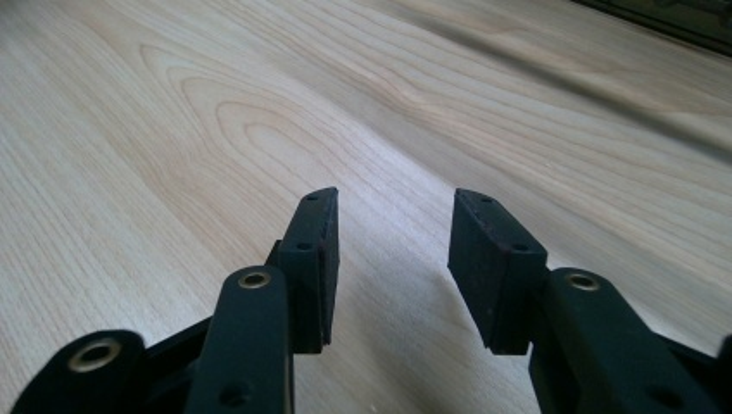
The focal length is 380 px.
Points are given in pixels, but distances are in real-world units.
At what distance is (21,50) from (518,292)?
0.28 m

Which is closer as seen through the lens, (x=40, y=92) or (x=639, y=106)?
(x=639, y=106)

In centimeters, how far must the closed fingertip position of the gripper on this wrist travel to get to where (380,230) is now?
1.5

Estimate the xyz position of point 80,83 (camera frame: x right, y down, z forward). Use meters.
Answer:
(-0.145, -0.063, 0.189)

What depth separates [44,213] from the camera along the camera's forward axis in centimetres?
14.4

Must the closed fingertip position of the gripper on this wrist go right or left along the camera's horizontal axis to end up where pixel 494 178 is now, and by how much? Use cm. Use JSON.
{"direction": "right", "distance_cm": 3.8}

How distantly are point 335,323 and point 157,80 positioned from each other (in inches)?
6.08

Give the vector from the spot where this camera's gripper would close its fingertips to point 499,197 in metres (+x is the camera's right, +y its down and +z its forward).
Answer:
(0.038, -0.010, 0.018)

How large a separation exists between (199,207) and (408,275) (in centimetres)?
8.1

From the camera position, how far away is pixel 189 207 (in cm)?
13.9

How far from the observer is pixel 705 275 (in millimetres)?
110

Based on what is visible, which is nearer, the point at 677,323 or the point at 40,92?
the point at 677,323

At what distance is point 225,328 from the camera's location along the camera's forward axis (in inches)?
2.21

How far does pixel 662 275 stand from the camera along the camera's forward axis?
0.11 m

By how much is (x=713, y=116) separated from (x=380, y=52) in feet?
0.45

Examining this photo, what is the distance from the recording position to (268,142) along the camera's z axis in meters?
0.15

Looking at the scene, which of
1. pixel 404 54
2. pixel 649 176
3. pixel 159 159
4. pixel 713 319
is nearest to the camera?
pixel 713 319

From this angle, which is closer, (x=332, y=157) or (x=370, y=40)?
(x=332, y=157)

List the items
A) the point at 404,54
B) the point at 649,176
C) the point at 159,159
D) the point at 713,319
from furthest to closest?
the point at 404,54 → the point at 159,159 → the point at 649,176 → the point at 713,319

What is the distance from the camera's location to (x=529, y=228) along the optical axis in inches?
4.84

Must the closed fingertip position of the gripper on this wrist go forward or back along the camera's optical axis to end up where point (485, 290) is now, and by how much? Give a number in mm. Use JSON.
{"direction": "back", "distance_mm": 35}

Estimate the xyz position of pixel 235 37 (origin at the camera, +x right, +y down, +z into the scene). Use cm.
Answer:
(-6.9, -9.1, 20.0)

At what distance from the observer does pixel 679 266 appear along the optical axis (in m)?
0.11

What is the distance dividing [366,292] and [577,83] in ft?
0.42

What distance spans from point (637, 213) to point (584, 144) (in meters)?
0.03

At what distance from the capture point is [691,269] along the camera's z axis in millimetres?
111

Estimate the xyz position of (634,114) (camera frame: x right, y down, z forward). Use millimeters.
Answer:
(106, -36, 147)
